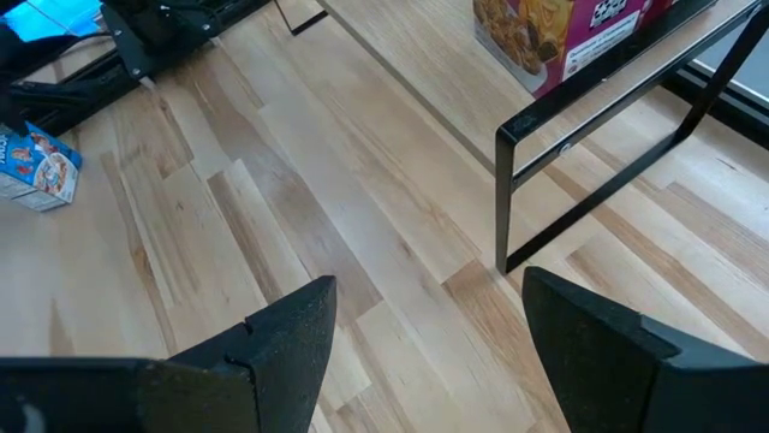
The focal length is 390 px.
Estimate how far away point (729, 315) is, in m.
0.27
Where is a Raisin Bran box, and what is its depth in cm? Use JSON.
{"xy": [546, 36], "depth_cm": 16.3}
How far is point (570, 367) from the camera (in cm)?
8.0
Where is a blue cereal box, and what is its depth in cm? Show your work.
Location: (41, 164)
Opposite edges: (40, 130), (40, 211)
Size in pixels = 211 − 130 = 81 px
Real size ≈ 9.2 cm
Distance = focal length × real size / size in pixels = 390 × 9.2 / 81 = 44.3 cm
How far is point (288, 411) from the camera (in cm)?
7.2
